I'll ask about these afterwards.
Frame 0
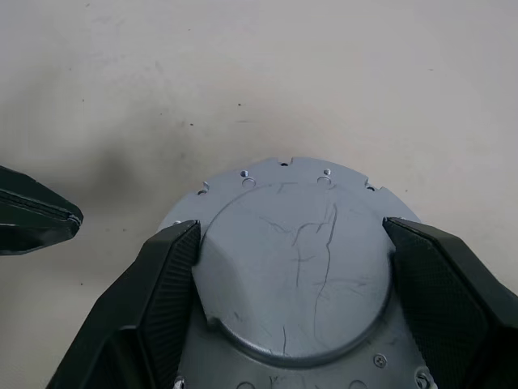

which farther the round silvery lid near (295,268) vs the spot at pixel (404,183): the spot at pixel (404,183)
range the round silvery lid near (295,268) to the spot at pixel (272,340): 2 cm
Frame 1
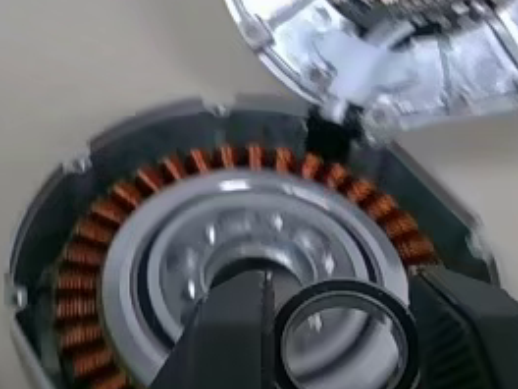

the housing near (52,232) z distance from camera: 15 cm
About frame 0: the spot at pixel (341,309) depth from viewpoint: 8 cm
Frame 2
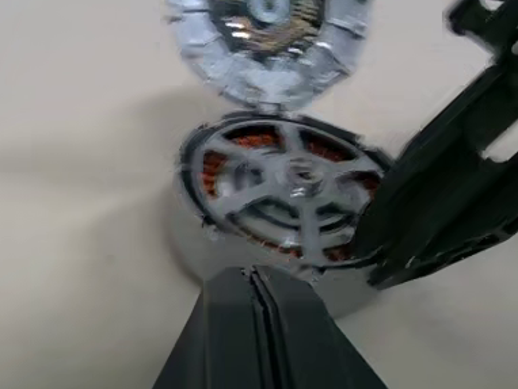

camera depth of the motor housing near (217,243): 16 cm
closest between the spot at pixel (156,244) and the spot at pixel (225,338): the spot at pixel (225,338)
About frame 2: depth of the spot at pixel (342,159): 22 cm
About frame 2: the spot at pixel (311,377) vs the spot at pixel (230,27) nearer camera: the spot at pixel (311,377)
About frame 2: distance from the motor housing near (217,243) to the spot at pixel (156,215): 6 cm
